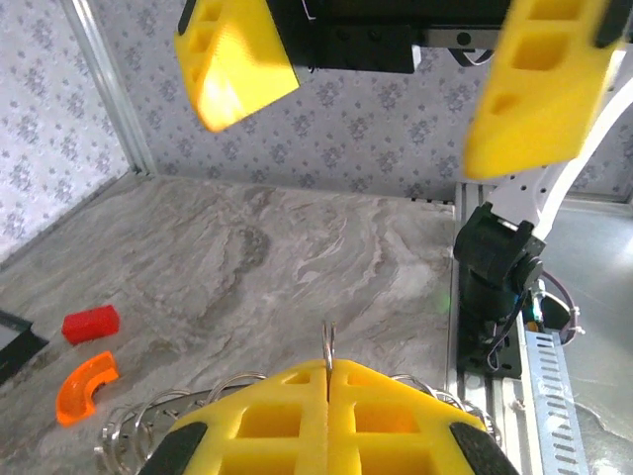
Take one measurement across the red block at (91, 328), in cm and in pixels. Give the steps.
Actual span ≈ 3.9 cm
Edge pixels: (86, 310), (94, 339)
Span in the image = √((94 - 86)² + (339 - 310)²) = 30 px
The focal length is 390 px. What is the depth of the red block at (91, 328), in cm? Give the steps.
Depth = focal length × actual span / span in the image = 390 × 3.9 / 30 = 50.7 cm
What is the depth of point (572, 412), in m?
0.400
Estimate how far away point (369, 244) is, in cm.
62.8
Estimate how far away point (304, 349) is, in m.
0.481
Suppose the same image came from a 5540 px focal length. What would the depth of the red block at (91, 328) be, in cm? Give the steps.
Depth = focal length × actual span / span in the image = 5540 × 3.9 / 30 = 720.2 cm
